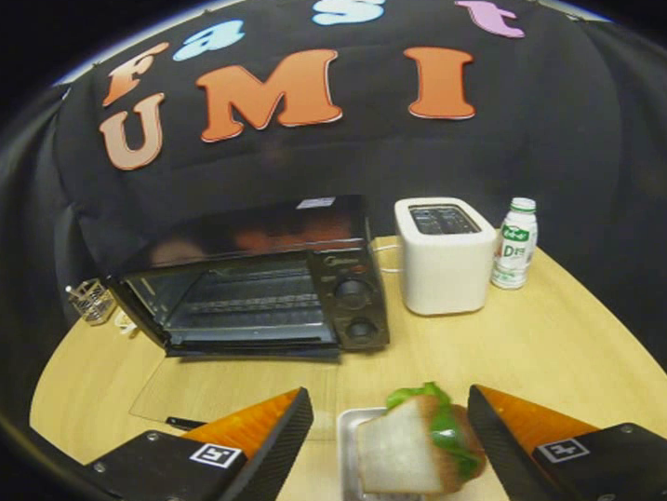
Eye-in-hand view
What distance separates the bottle at <515, 244> from the camera in cm?
40.7 centimetres.
Give a pixel on a white toaster, and its distance along the optical axis in cm.
<444, 256>, 36.3 centimetres
From this vantage point, how far off is the sandwich at <418, 449> in cm?
14.8 centimetres.
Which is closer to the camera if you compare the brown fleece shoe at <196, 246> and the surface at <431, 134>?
I don't see the brown fleece shoe anywhere in the frame.
Say the depth of the surface at <393, 107>. Use cm.
65.3 centimetres.
Which is farther from the spot the photo was taken from, the surface at <248, 393> or the surface at <204, 294>?
The surface at <204, 294>.
